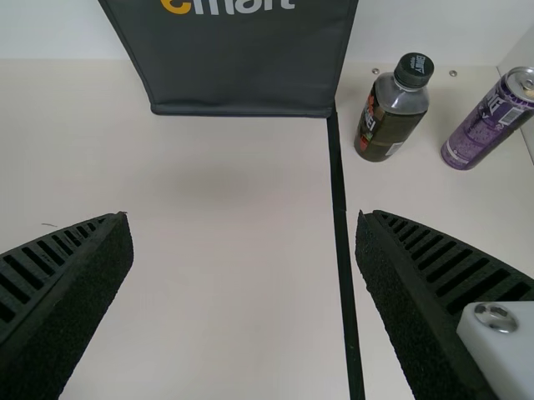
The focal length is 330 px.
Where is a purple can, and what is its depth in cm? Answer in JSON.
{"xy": [488, 121], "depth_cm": 41.6}
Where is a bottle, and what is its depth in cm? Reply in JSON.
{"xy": [392, 112], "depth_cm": 40.4}
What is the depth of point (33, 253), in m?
0.08
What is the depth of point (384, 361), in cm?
39.2
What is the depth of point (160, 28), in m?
0.41
